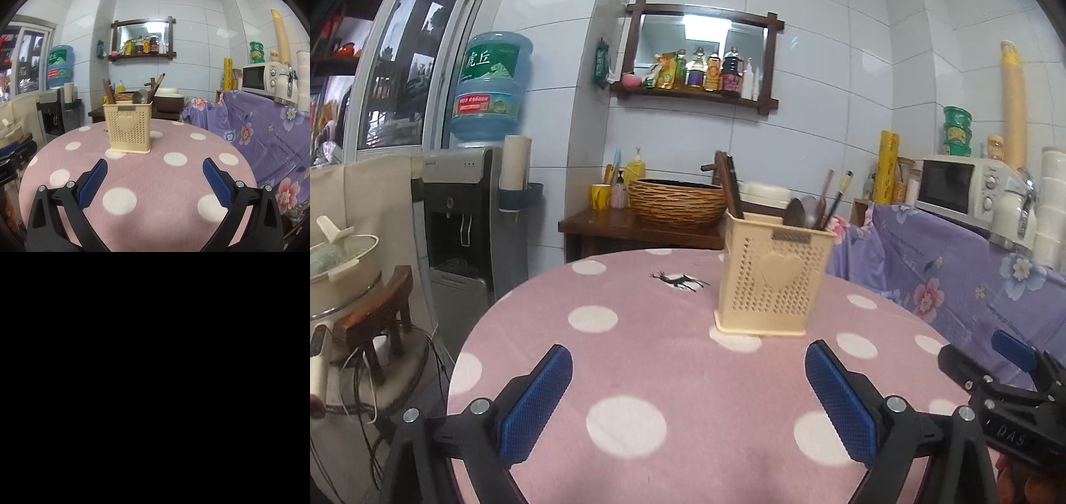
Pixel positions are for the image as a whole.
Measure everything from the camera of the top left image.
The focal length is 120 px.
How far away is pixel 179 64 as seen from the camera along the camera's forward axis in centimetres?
119.1

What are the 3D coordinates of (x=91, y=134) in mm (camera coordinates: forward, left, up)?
(509, 303, -41)

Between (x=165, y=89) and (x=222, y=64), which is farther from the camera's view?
(x=222, y=64)

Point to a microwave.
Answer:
(259, 77)

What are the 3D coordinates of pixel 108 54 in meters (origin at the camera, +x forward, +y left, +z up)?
(1.164, 0.563, 0.847)

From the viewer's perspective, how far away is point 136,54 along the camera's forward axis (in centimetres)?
110.4

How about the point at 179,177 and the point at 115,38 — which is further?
the point at 115,38

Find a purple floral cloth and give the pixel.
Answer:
(271,135)

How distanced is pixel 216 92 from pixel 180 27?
90.8cm

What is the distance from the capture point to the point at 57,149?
1.135 ft

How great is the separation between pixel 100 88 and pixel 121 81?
26.3 centimetres

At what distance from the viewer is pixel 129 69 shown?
4.103ft

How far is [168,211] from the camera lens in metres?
0.176

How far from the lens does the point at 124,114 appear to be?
33.0 cm

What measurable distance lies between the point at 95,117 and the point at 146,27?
3.919 feet

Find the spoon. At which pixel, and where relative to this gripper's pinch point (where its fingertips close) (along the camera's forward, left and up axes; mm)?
[140,96], offset (233, 47, 126)

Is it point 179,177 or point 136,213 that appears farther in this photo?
point 179,177

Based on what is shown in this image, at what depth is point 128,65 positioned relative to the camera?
4.044 feet

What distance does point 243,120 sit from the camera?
0.682 meters

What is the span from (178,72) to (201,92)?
0.351m
